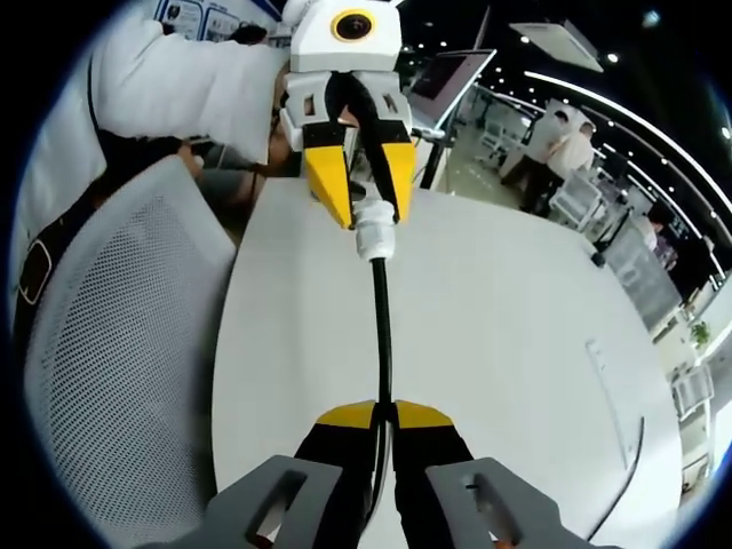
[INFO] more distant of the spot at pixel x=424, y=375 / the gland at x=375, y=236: the spot at pixel x=424, y=375
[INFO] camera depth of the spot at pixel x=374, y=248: 115 mm
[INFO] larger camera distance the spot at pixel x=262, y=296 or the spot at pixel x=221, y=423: the spot at pixel x=262, y=296
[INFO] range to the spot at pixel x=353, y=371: 228 mm
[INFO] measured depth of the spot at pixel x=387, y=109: 131 mm
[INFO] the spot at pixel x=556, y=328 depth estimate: 331 mm
